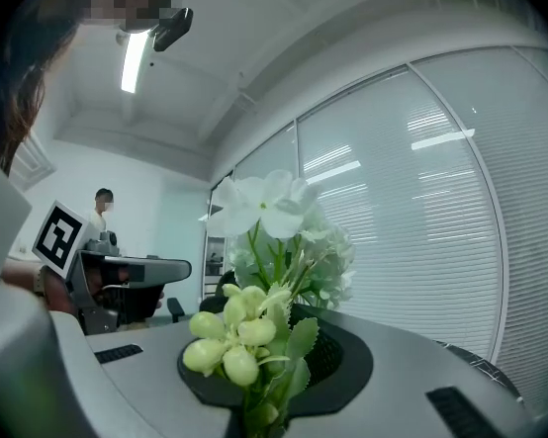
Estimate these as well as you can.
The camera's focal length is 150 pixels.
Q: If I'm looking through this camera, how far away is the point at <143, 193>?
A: 188cm
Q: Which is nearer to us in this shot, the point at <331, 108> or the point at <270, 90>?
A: The point at <331, 108>
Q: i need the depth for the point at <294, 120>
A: 127cm
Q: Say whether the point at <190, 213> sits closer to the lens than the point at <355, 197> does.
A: No
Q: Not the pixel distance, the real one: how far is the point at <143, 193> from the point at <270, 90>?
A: 241cm
